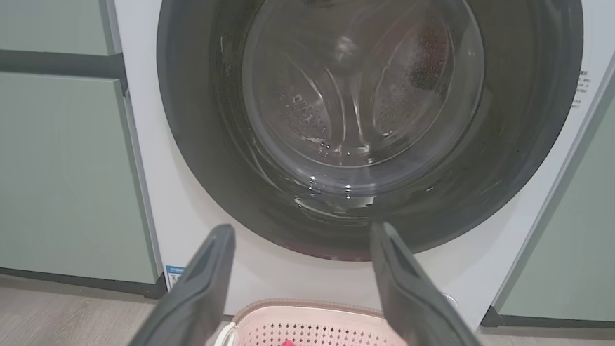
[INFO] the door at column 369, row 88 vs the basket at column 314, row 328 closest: The door
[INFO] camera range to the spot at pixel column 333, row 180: 54.6 cm
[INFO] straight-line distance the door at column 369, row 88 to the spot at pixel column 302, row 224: 21.5 cm
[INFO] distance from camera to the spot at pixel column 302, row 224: 51.3 cm
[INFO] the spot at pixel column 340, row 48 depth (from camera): 46.4 cm
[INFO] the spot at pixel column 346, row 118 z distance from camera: 51.0 cm
